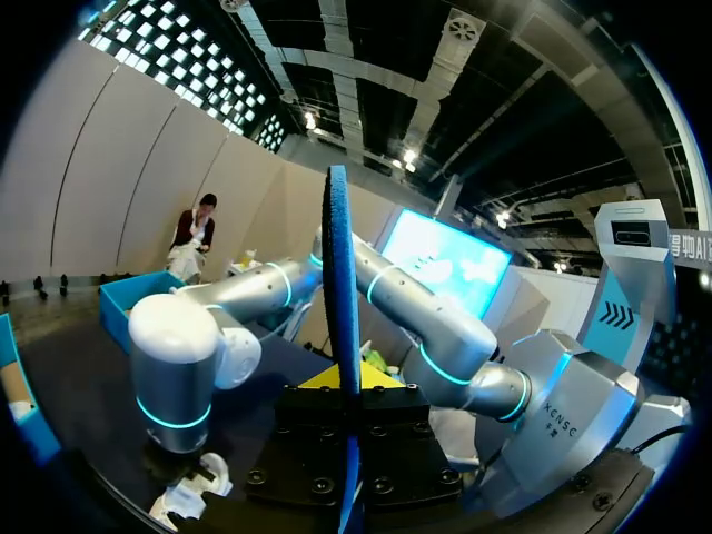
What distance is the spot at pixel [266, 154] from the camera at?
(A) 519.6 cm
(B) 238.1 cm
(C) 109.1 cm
B
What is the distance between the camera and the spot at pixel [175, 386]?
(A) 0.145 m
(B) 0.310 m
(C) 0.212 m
A
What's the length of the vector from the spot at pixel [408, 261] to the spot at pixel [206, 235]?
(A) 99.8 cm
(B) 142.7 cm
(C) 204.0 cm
C
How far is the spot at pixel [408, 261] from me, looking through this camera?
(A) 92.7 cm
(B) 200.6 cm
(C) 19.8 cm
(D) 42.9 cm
B
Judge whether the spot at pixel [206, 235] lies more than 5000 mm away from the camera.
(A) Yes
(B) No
B
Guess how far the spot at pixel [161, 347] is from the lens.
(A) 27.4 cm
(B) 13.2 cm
B
